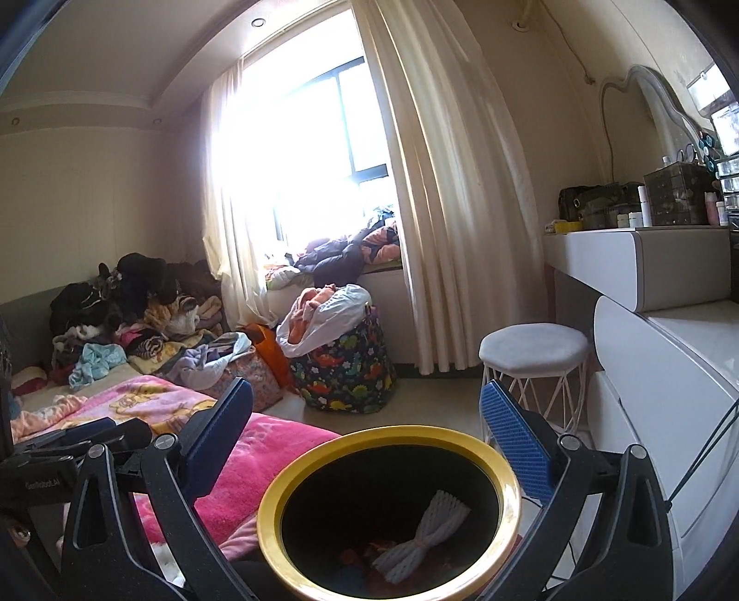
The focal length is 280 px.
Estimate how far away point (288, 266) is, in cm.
206.4
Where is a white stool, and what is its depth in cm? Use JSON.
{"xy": [524, 351], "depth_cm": 69.1}
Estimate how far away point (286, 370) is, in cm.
183.9
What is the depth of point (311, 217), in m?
2.511
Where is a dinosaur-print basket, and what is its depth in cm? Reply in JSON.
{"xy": [347, 374], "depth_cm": 128.6}
